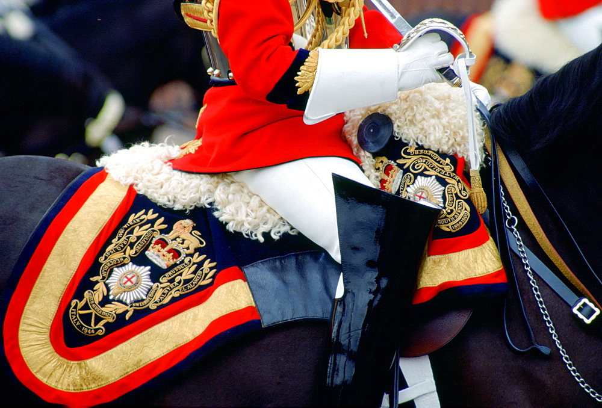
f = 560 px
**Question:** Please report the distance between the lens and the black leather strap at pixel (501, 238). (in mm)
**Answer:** Looks like 1255 mm.

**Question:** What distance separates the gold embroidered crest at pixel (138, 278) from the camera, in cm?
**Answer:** That's 123.9 cm.

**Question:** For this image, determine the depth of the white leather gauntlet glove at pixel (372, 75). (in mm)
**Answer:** 1178 mm from the camera.

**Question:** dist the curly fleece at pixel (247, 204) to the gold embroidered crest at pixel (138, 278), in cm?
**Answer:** Roughly 29.9 cm in a straight line.

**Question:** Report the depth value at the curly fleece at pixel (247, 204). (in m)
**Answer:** It's about 1.333 m away.

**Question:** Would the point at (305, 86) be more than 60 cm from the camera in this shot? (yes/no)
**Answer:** Yes

